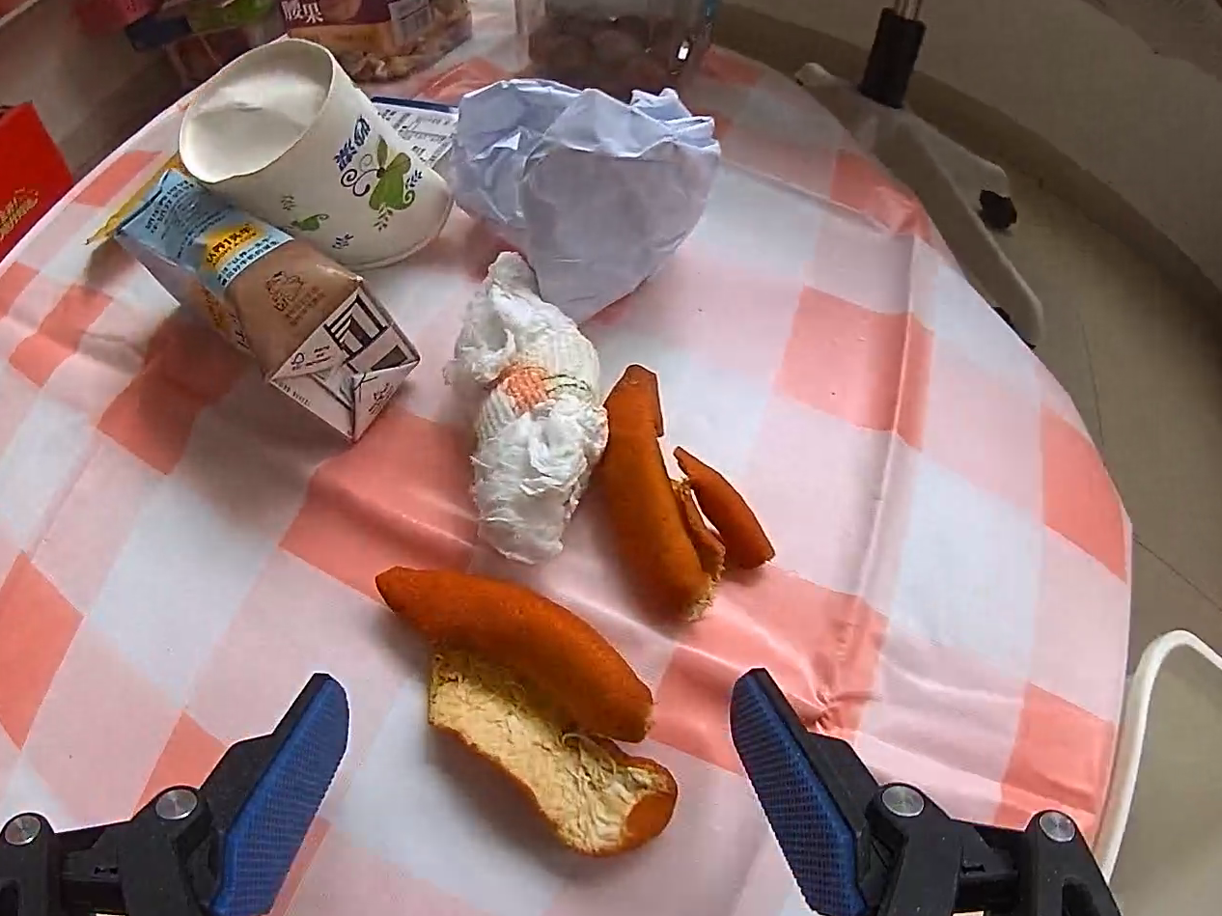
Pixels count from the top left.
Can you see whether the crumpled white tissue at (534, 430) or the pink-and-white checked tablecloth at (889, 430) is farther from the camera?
The pink-and-white checked tablecloth

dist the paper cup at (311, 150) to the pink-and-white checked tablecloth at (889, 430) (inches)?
7.4 inches

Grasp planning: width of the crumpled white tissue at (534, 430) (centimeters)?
3.2 centimeters

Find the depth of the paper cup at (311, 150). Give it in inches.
5.0 inches

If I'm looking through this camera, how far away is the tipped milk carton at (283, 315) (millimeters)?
126 millimeters

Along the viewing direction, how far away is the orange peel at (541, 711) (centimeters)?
13.6 centimeters

